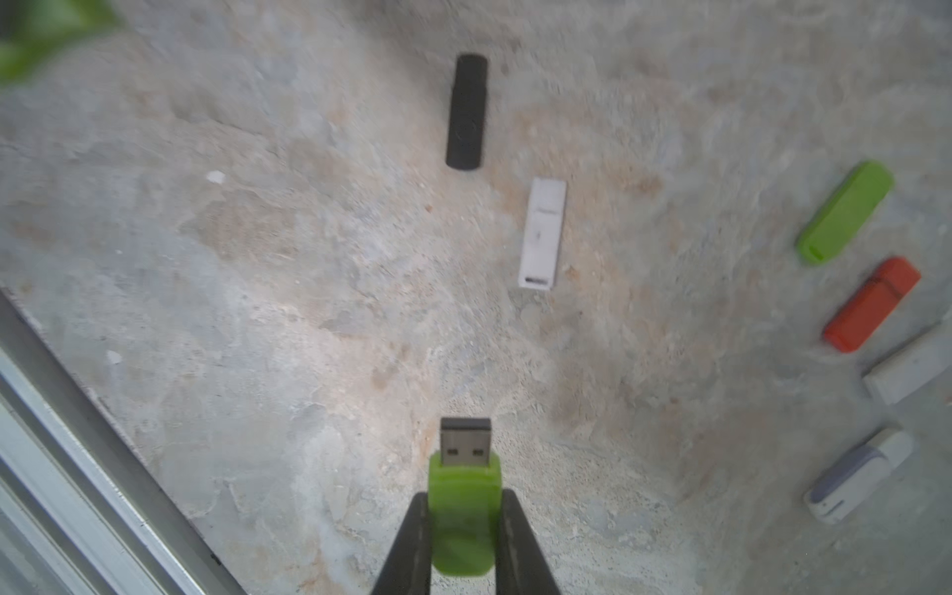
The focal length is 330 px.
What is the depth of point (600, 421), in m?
0.20
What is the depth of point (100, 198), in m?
0.18
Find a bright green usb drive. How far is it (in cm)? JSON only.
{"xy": [464, 488], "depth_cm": 8.2}
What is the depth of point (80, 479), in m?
0.19
